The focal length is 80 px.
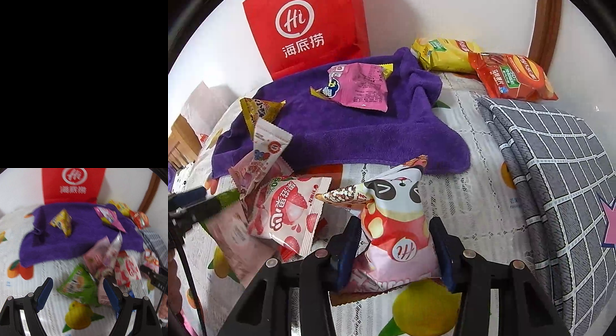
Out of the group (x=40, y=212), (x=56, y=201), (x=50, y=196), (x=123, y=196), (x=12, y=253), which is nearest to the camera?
(x=12, y=253)

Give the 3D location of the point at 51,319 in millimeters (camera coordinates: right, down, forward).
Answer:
(-58, 126, 99)

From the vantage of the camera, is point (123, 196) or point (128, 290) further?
point (123, 196)

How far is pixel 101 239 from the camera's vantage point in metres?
0.22

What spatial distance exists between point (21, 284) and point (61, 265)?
102 millimetres

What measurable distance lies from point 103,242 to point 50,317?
18.7 cm

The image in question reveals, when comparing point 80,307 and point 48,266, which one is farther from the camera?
point 48,266

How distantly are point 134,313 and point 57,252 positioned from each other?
9.44 inches

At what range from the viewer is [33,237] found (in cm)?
14.5

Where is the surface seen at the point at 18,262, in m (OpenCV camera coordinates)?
(-0.158, 0.023, 0.142)

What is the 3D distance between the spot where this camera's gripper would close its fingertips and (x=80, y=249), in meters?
0.06

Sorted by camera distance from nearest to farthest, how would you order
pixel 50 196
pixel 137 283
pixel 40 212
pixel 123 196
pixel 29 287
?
1. pixel 29 287
2. pixel 137 283
3. pixel 40 212
4. pixel 50 196
5. pixel 123 196

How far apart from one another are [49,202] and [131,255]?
1.143 ft

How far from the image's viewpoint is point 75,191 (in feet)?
0.77

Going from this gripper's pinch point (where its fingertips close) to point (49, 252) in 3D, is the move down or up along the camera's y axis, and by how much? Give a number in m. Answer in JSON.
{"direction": "up", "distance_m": 0.044}

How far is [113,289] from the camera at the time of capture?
0.08 m

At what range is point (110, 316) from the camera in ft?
0.40

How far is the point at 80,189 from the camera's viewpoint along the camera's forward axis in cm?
23.3

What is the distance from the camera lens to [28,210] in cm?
26.6

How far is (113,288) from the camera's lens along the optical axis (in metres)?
0.08

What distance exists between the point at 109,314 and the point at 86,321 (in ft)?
0.16

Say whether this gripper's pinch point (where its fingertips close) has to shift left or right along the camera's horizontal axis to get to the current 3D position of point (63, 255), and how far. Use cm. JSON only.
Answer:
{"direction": "left", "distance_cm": 3.1}

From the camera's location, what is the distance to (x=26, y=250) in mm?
128

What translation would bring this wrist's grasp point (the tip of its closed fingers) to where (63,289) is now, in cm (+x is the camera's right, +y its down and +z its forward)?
(-2.6, 2.4, 0.1)

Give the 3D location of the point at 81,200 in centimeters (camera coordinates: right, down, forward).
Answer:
(-0.5, -21.2, 27.8)

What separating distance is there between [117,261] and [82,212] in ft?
0.74

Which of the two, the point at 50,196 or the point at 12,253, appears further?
the point at 50,196
